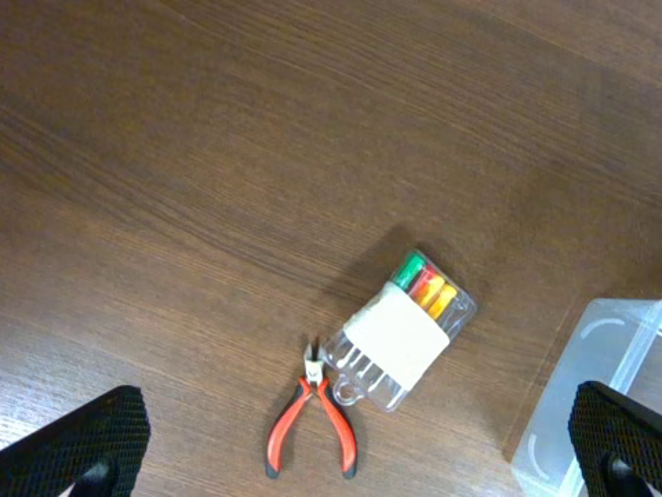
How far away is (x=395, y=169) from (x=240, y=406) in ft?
0.755

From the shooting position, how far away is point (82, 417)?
79 mm

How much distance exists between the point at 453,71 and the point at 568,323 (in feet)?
0.770

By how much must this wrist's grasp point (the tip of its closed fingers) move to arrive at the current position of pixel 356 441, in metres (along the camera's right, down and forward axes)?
(0.015, 0.122, 0.266)

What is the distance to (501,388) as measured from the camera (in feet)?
1.184

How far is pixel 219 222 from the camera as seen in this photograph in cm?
37.1

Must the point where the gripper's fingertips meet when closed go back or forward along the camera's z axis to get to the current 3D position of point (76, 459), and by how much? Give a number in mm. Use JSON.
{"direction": "back", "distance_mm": 19}

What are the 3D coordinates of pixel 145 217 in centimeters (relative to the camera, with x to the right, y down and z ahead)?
(-14.9, -2.5, 37.2)

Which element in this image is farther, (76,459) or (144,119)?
(144,119)

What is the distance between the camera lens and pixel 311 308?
0.366 meters

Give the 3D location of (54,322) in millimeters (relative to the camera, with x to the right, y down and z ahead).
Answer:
(-219, 59, 371)

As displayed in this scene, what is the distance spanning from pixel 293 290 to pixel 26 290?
21.2 cm

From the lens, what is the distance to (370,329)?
331mm

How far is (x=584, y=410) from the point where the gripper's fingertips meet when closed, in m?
0.047

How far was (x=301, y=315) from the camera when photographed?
366mm

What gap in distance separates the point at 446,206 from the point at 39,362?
350mm

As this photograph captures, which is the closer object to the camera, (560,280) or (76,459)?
(76,459)

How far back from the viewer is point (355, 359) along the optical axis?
1.094 ft

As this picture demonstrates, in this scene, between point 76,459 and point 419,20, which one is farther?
point 419,20

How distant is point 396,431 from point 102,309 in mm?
256

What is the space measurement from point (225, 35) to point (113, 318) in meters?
0.248

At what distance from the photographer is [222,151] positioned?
37.3cm

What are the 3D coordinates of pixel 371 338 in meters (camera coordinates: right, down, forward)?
(0.031, 0.067, 0.330)

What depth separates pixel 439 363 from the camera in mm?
363

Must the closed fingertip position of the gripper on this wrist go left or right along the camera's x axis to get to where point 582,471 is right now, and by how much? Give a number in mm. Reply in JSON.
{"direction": "right", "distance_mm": 46}
